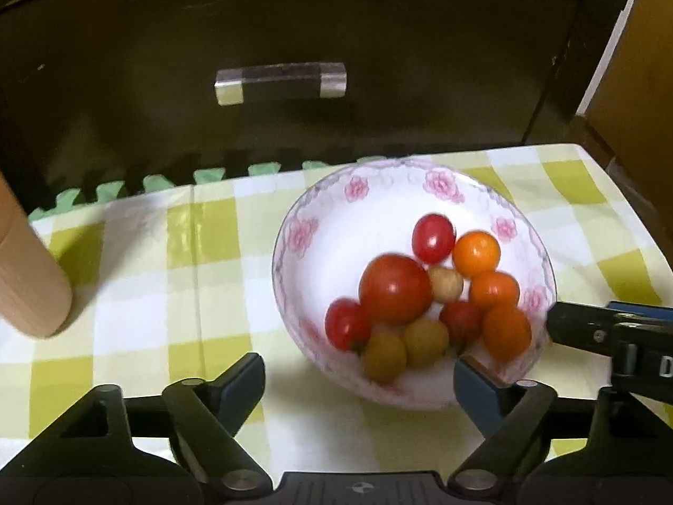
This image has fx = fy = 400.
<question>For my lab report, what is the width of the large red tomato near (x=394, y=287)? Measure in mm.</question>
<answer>43 mm</answer>
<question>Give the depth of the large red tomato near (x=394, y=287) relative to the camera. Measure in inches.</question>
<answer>8.8 in</answer>
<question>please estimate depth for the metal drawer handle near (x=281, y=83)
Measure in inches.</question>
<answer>9.7 in</answer>
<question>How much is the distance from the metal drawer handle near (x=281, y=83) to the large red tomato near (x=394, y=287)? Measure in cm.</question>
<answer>15.8 cm</answer>
